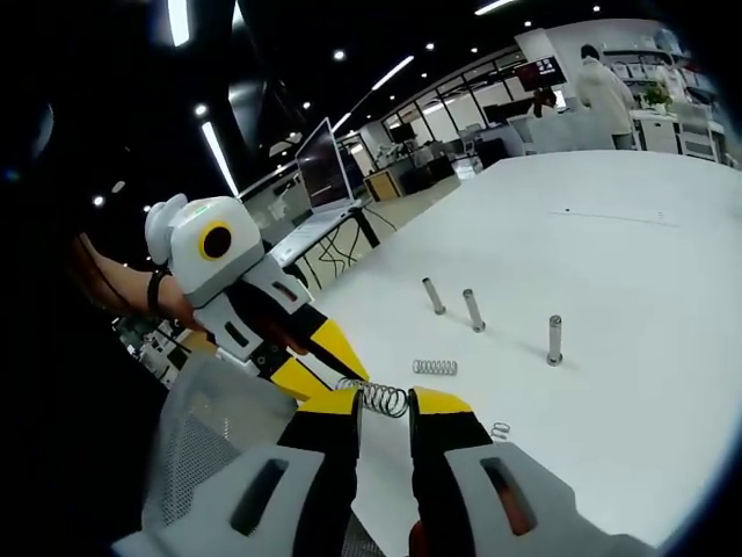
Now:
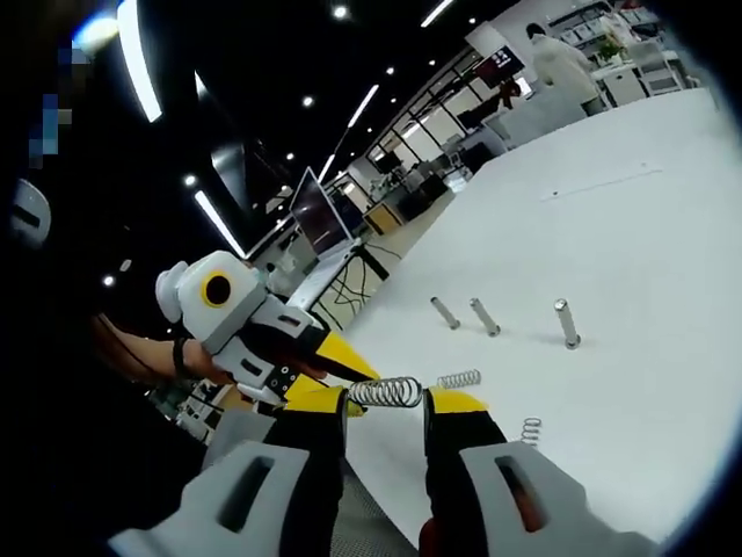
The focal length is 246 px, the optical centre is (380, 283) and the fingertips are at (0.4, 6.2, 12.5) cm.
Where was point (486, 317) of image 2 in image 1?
[475, 311]
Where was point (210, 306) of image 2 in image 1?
[204, 258]
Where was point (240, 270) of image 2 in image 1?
[245, 224]
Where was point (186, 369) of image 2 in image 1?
[159, 307]
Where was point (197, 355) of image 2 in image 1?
[174, 296]
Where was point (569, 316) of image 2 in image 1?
[559, 333]
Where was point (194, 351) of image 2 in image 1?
[171, 289]
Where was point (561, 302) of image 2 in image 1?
[556, 319]
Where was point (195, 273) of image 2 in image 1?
[196, 217]
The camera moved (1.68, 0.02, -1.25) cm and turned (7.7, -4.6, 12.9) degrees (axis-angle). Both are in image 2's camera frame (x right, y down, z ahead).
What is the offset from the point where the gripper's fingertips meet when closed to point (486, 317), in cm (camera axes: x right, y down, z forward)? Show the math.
Same point in image 1: (475, 311)
Lens distortion: small
Corrected for the turn = (475, 311) rotated by (-7.7, 4.6, -12.9) degrees = (508, 321)
Disparity in x = 508 - 486 = 22 px
Pixels from centre = 508 - 380 = 128 px
Depth = (focal length × move right - pixels from centre × move ahead) / disparity = (246 × 1.68 - 128 × (-1.25)) / 22 = (413.28 - (-160)) / 22 = 573.28 / 22 = 26.1 cm
Right of the camera ≈ 12.0 cm
Down from the camera ≈ 3.8 cm
From the fingertips = (right, down, depth) - fingertips = (12.0, 3.8, 26.1) - (0.4, 6.2, 12.5) = (11.6, -2.4, 13.6) cm
Between the fingers? no
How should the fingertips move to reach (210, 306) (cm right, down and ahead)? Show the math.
Same point in image 1: (204, 258)
Lens distortion: too large to triangulate
Estimated depth ≈ 15.4 cm
Right of the camera ≈ -13.0 cm
Down from the camera ≈ 1.8 cm
From the fingertips = (right, down, depth) - fingertips = (-13.0, 1.8, 15.4) - (0.4, 6.2, 12.5) = (-13.4, -4.4, 2.9) cm
Between the fingers? no
